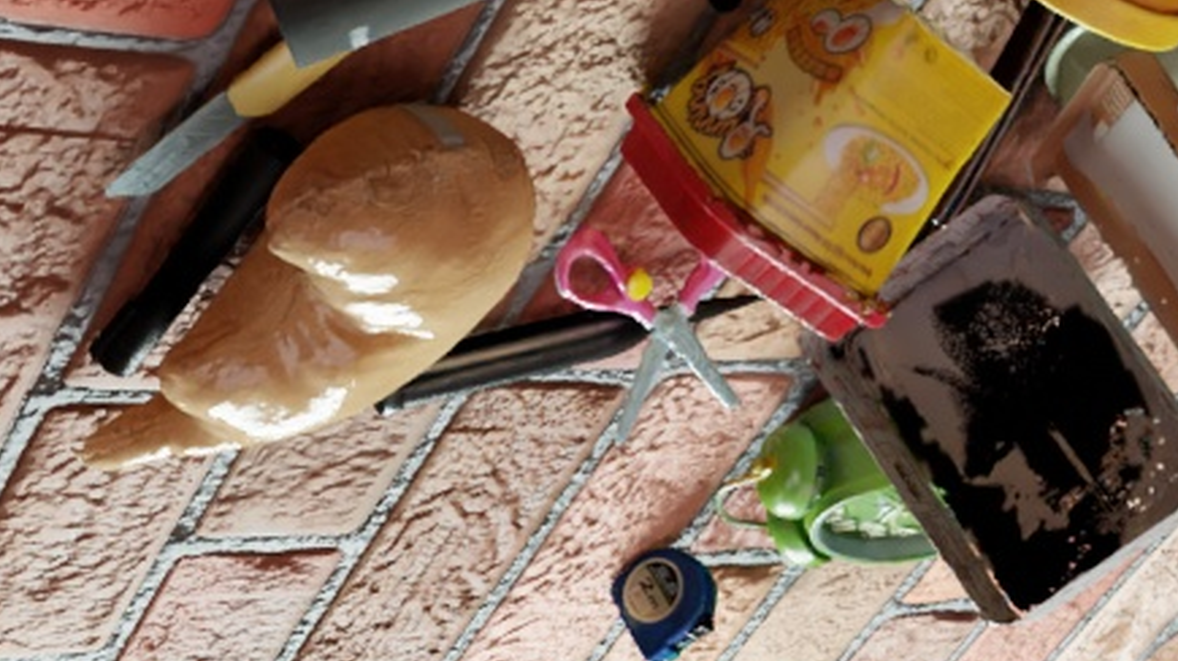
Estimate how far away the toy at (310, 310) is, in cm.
98.4
